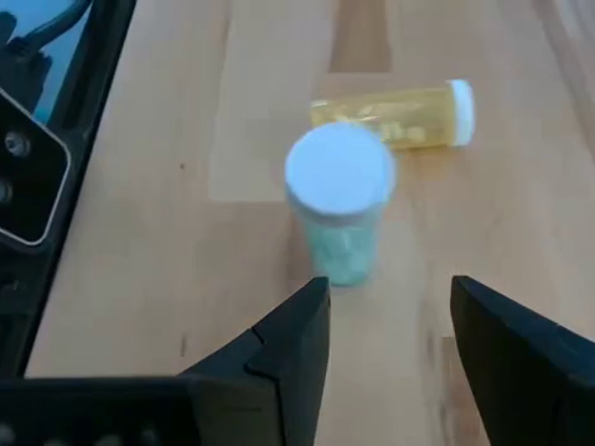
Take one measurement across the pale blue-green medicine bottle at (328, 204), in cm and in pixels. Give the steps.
Physical size ≈ 2.2 cm
Opposite edges: (290, 204), (386, 204)
Apparent size = 386 - 290 = 96 px
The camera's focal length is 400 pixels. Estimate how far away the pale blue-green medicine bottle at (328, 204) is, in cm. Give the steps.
Distance = focal length × physical size / apparent size = 400 × 2.2 / 96 = 9.2 cm
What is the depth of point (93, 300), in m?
0.142
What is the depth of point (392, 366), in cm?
13.5
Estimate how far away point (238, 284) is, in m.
0.146
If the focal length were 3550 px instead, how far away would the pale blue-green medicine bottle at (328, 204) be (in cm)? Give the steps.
Distance = focal length × physical size / apparent size = 3550 × 2.2 / 96 = 81.4 cm
